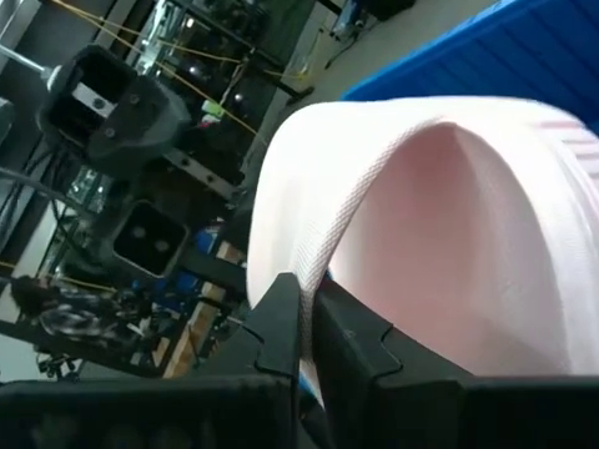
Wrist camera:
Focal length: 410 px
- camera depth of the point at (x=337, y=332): 7.4 centimetres
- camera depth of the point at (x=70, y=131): 22.5 centimetres
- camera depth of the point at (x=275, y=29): 502.7 centimetres
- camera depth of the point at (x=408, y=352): 6.5 centimetres
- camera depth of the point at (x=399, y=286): 15.1 centimetres
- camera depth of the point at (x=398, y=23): 328.1 centimetres
